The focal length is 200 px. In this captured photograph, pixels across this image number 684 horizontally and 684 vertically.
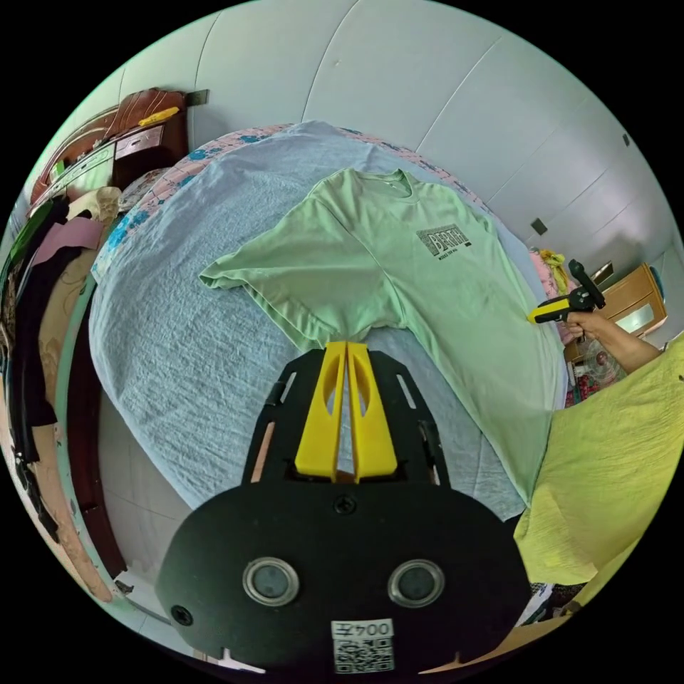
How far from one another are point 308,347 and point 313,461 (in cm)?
19.8

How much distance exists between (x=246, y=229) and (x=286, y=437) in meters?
0.353

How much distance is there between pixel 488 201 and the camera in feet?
3.588

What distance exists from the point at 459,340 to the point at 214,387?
397 millimetres

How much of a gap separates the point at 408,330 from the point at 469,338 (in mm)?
153

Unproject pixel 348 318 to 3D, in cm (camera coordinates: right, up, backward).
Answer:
(0.4, 4.2, -27.8)

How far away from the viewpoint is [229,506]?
4.2 centimetres

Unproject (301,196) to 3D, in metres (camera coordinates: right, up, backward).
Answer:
(-0.095, 0.323, -0.349)

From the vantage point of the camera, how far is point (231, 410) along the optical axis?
7.92 inches

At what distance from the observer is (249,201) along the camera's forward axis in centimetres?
30.4

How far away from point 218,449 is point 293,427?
18.3 centimetres

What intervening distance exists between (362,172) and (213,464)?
2.438 ft

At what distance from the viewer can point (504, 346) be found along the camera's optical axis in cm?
39.5

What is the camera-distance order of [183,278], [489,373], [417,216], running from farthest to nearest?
1. [417,216]
2. [489,373]
3. [183,278]

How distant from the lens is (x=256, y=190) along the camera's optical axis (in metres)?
0.318

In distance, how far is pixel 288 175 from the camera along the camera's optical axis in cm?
36.2

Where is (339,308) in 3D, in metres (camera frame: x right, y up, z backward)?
(-0.009, 0.056, -0.279)

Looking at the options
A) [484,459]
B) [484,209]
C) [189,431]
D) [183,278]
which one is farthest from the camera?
[484,209]

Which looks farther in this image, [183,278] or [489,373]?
[489,373]

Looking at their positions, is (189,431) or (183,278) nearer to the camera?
(189,431)

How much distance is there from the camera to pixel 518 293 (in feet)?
1.744

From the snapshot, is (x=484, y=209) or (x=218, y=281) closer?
(x=218, y=281)

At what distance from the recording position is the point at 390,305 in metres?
0.305
